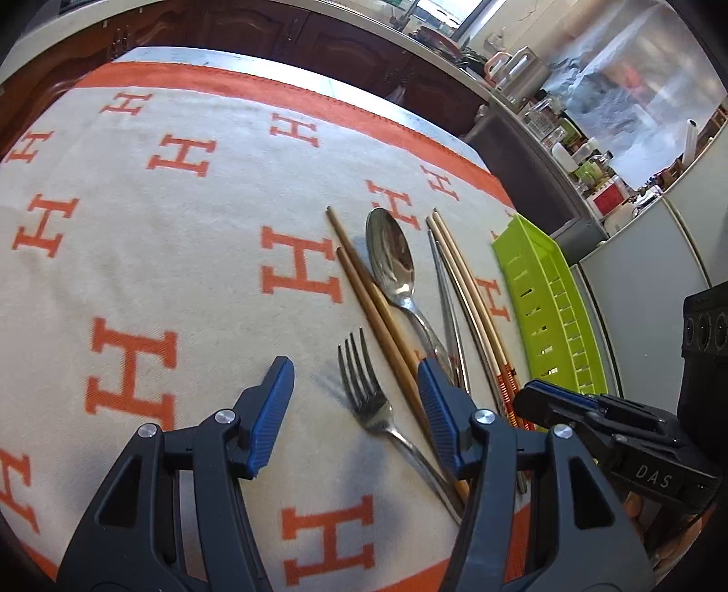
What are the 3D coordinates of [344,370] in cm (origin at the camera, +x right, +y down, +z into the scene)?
(-0.6, 4.3, 14.0)

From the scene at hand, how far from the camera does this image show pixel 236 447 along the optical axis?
0.221 feet

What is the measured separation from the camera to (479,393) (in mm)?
175

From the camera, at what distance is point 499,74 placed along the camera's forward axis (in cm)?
85.2

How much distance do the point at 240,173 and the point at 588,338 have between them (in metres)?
0.388

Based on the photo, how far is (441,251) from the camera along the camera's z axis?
0.230 meters

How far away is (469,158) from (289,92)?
336 mm

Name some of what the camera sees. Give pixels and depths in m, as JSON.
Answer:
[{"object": "fork", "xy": [364, 387], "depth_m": 0.136}]

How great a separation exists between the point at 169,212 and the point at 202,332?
76 mm

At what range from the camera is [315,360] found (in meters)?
0.135

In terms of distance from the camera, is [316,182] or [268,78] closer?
[316,182]

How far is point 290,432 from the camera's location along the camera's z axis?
0.367 feet

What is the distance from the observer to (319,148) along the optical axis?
226mm

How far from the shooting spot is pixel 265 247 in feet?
0.501

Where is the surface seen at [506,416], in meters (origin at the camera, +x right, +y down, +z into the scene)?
(0.110, 0.096, 0.169)

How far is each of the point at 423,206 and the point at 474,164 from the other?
243 millimetres

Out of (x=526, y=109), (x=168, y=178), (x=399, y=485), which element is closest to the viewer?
(x=399, y=485)

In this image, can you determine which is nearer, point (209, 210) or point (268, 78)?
point (209, 210)
